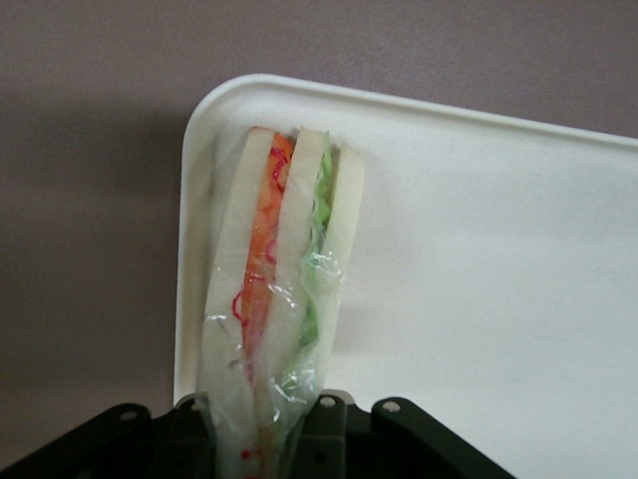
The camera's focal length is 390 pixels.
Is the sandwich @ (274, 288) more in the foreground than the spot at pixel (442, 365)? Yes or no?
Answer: yes
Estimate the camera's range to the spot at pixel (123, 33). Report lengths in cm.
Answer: around 16 cm
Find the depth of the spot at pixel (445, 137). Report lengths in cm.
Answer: around 18 cm
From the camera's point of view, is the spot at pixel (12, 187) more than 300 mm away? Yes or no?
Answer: no
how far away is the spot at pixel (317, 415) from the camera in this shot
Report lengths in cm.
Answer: around 11 cm
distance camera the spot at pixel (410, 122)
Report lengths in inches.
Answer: around 7 in
